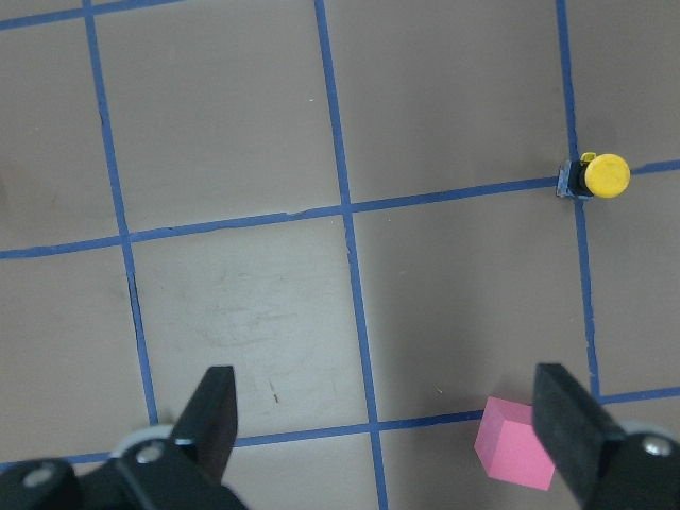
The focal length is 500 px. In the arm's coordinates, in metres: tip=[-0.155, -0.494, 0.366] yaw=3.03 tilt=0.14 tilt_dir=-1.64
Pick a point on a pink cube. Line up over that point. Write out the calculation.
Pink cube: pixel (511, 452)
Spot straight below the gripper: (370, 267)
Gap right in the picture ≈ 0.132 m
Gap up in the picture ≈ -0.172 m
Picture right, in the arm's axes = (cos(yaw), sin(yaw)) = (cos(3.03), sin(3.03)) = (-0.994, 0.111)
Picture up, in the arm's axes = (-sin(yaw), cos(yaw)) = (-0.111, -0.994)
Move = gap right × picture right + gap up × picture up = 0.132 × (-0.994, 0.111) + (-0.172) × (-0.111, -0.994) = (-0.112, 0.186) m
Target = tip + move = (-0.155, -0.494) + (-0.112, 0.186) = (-0.267, -0.308) m
Distance to move = √((-0.112)² + 0.186²) = 0.217 m
Lined up to begin with (within 0.02 m)? 0.217 ≥ 0.02, so no
